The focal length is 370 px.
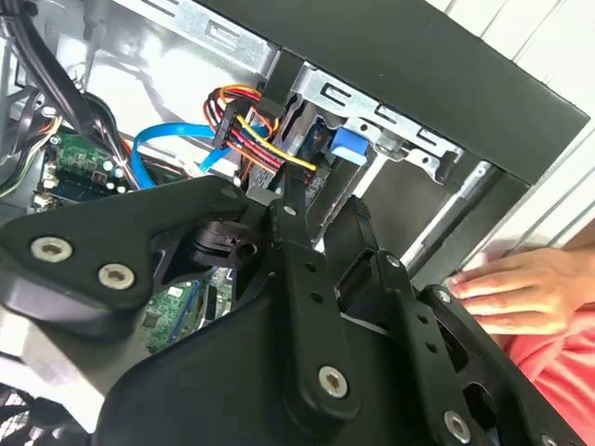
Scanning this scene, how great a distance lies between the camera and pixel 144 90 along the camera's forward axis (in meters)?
0.30

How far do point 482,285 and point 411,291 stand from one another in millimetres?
345

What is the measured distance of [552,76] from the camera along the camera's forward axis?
0.32 meters

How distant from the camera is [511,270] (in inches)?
15.91

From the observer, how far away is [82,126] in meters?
0.20

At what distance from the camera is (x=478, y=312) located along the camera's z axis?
1.320 ft

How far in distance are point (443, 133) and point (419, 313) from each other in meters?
0.09

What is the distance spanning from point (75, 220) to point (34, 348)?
2.4cm

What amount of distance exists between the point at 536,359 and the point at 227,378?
676mm

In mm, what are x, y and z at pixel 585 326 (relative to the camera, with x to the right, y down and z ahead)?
(423, 154, 532)

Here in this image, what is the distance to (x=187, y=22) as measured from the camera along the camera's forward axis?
4.95 inches

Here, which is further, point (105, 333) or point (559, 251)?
point (559, 251)

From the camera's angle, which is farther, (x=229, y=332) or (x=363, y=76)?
(x=363, y=76)

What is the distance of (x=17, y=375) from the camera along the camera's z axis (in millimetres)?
72

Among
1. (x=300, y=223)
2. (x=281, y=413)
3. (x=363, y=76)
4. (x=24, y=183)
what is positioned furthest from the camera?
(x=24, y=183)

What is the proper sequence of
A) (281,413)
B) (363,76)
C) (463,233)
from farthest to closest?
(463,233) > (363,76) > (281,413)

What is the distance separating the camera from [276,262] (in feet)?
0.31

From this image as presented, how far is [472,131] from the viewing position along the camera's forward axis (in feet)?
0.50

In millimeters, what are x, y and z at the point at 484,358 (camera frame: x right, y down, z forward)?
(49, 36, 95)

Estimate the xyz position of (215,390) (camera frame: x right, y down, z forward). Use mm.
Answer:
(-13, 28, 60)

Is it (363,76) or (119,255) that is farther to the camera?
(363,76)

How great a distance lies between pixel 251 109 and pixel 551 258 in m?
0.40
